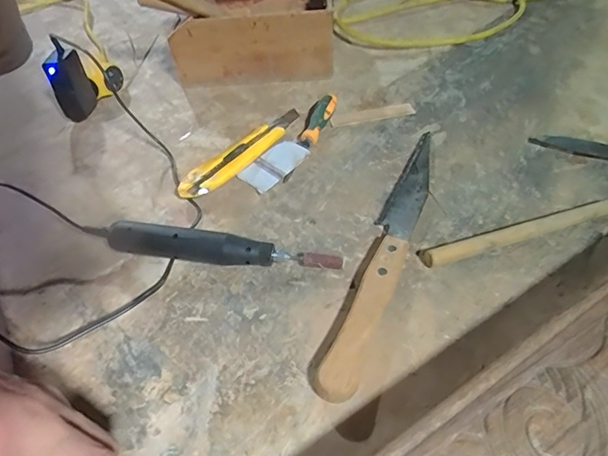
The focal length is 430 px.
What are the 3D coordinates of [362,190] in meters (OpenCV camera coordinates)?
(0.058, -0.037, 0.431)

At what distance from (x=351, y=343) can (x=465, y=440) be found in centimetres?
9.3

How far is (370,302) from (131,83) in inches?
18.52

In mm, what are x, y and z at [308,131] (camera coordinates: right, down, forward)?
(5, -106, 476)

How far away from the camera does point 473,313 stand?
33.4 centimetres

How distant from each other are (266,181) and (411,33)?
1.230 ft

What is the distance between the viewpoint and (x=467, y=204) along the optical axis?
16.07 inches

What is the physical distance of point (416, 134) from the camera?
1.580ft

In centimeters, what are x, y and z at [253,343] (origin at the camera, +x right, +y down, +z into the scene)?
(-3.8, 8.7, 32.7)

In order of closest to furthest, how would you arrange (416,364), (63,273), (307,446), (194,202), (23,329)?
(307,446) → (416,364) → (23,329) → (63,273) → (194,202)

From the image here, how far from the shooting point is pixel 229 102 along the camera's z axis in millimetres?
553

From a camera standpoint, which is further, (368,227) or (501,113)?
(501,113)

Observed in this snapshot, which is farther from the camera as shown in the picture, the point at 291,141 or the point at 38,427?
the point at 291,141

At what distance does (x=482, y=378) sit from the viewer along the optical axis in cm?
25.9

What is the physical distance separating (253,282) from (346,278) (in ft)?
0.255

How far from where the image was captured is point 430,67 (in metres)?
0.580

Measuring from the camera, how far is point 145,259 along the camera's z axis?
0.384 meters

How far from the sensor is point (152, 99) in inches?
22.22

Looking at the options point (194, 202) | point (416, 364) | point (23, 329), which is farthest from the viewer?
point (194, 202)

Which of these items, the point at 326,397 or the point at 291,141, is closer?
the point at 326,397

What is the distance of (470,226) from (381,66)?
11.59 inches

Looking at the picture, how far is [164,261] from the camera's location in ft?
1.258

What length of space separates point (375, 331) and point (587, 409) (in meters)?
0.131
